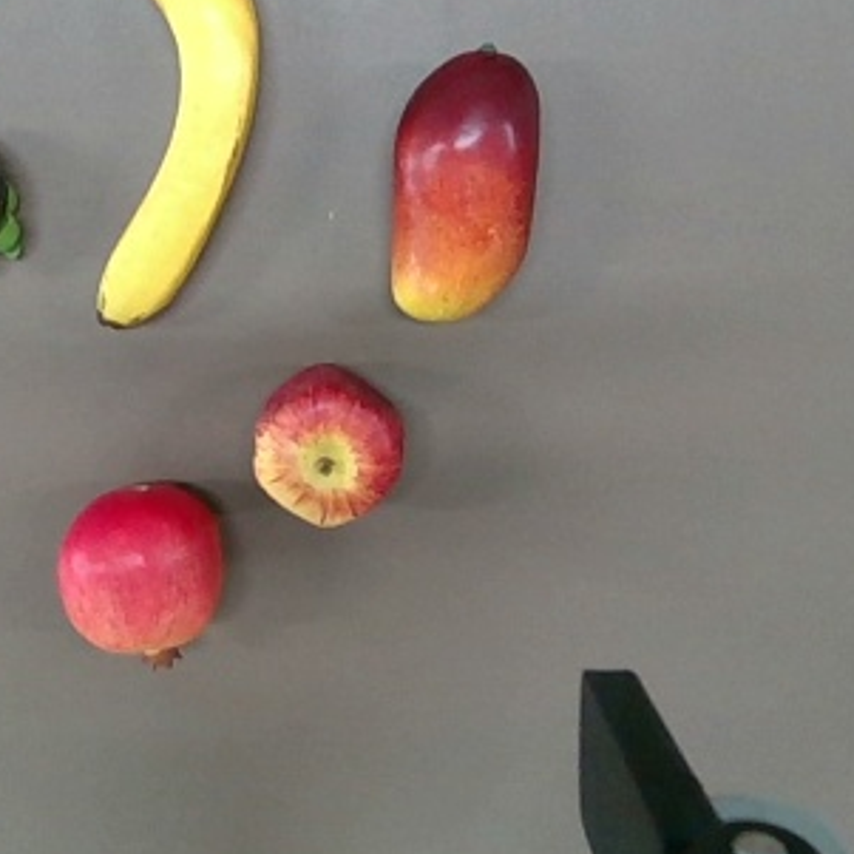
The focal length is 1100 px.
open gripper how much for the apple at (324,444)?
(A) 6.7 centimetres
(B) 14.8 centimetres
(A) 6.7 centimetres
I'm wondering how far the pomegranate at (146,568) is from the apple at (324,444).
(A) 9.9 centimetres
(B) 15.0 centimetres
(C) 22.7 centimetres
(A) 9.9 centimetres
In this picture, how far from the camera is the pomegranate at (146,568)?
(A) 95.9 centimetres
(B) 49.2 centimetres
(B) 49.2 centimetres
